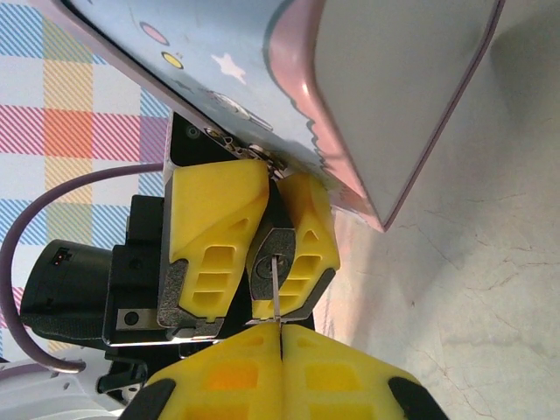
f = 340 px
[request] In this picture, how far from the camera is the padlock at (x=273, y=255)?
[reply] 10.9cm
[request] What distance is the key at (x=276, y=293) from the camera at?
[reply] 11.0cm
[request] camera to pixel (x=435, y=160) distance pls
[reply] 23.9cm
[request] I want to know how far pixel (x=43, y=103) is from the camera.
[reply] 63.0cm
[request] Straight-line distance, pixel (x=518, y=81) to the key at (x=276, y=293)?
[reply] 16.1cm
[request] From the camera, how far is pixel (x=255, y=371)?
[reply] 7.0cm
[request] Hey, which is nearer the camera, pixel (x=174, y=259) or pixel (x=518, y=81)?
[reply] Pixel (x=174, y=259)
